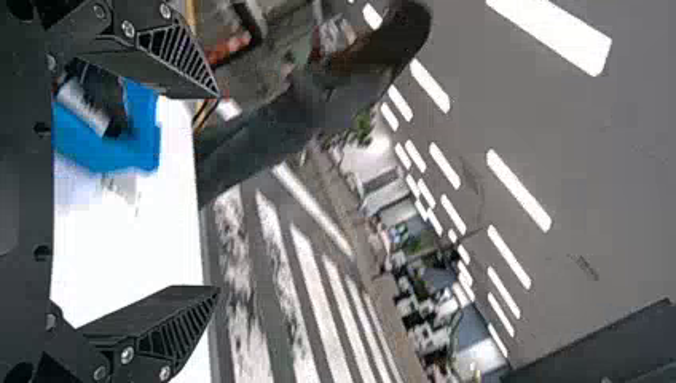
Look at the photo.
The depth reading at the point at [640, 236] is 258cm.
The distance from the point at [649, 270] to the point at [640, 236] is 29cm.
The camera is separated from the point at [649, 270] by 263cm.
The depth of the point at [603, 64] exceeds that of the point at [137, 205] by 167cm.
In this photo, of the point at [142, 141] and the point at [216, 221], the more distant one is the point at [216, 221].
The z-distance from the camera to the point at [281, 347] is 238cm.
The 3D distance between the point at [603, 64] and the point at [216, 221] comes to 275cm.
